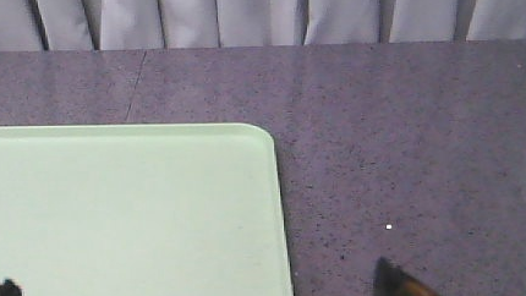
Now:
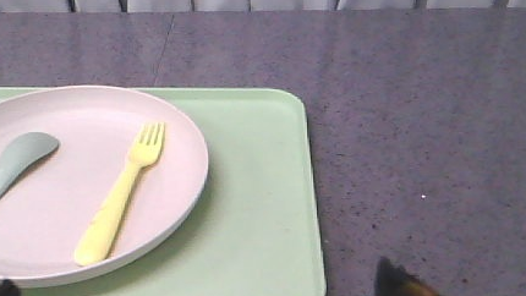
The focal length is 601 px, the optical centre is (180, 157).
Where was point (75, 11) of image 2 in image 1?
[48, 50]
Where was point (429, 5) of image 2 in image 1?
[392, 39]
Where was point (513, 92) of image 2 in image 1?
[473, 122]
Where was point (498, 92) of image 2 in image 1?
[459, 122]
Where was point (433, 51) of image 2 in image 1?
[397, 84]
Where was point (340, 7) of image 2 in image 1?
[307, 43]
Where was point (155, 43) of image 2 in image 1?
[128, 80]
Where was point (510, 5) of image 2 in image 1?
[469, 38]
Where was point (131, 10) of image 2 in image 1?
[104, 48]
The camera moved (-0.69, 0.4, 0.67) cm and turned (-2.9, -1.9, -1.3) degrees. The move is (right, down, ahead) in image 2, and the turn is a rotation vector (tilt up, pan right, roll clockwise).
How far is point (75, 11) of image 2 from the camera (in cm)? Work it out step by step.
Same point in image 1: (48, 50)
Lens distortion: small
Corrected for the turn = (48, 50) rotated by (2.9, 1.9, 1.3) degrees = (70, 16)
Shift in x = 70 - 75 = -5 px, too small to triangulate
Depth by eye ≈ 75.0 cm
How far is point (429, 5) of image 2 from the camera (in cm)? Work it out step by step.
Same point in image 1: (392, 39)
Lens distortion: small
Corrected for the turn = (392, 39) rotated by (2.9, 1.9, 1.3) degrees = (420, 11)
Shift in x = 420 - 429 = -9 px, too small to triangulate
Depth by eye ≈ 69.6 cm
